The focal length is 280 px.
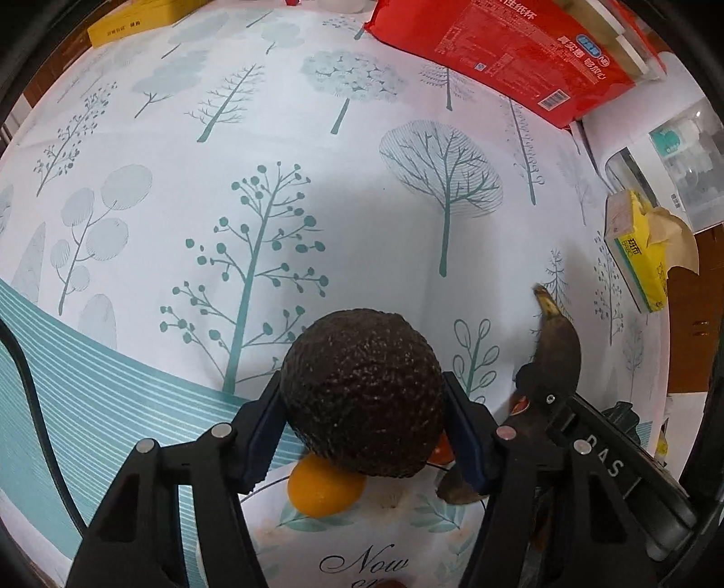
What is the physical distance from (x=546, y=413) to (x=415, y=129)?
0.200 m

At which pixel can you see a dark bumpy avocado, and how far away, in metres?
[364,391], 0.075 metres

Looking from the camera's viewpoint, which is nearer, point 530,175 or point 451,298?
point 451,298

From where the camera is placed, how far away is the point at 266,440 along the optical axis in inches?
3.10

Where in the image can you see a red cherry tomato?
(441, 450)

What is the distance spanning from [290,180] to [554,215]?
0.219m

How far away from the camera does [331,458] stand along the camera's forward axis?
8.5cm

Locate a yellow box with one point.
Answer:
[140, 22]

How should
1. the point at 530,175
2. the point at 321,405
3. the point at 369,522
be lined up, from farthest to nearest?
the point at 530,175 > the point at 369,522 > the point at 321,405

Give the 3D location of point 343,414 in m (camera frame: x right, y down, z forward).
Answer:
(-0.005, 0.031, 0.076)

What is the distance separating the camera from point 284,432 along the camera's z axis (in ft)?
0.394

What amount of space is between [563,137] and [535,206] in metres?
0.187

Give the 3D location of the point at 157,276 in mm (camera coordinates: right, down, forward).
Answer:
(-104, -15, 114)

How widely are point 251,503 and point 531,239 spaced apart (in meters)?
0.250

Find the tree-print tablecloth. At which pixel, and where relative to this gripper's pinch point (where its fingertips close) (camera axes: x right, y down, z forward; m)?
[316, 182], offset (-0.024, -0.104, 0.012)

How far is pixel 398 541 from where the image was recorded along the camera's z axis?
12.3 centimetres

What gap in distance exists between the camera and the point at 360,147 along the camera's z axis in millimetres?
154

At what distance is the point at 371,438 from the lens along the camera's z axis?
0.077 m

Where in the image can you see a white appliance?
(656, 149)

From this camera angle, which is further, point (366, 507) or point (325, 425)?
point (366, 507)

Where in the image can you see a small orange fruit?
(323, 490)

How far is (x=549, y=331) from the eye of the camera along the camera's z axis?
160mm

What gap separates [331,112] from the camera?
0.503 ft
